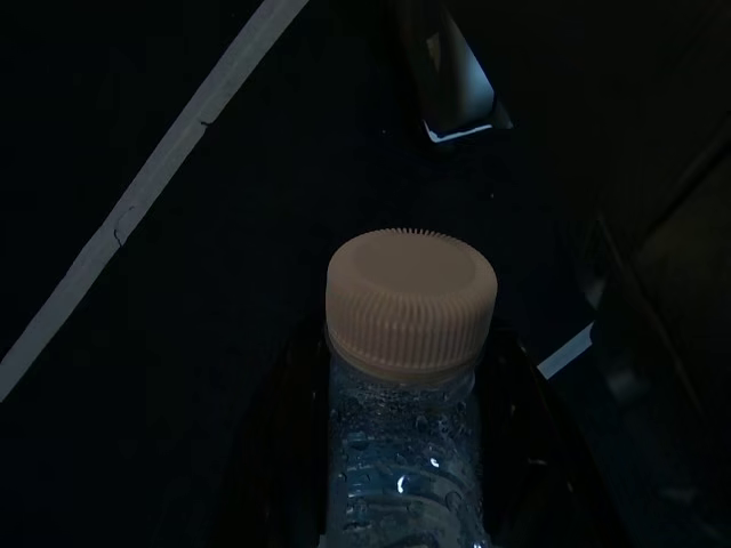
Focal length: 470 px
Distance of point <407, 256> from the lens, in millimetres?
Somewhere near 79 millimetres.

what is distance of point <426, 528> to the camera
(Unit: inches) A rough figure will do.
Around 3 inches.

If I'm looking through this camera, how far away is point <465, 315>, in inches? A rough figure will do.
Estimated at 3 inches.

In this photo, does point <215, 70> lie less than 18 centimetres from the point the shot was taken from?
no

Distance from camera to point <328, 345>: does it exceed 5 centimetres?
yes

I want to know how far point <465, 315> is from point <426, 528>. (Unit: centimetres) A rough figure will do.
Straight line: 4 centimetres.

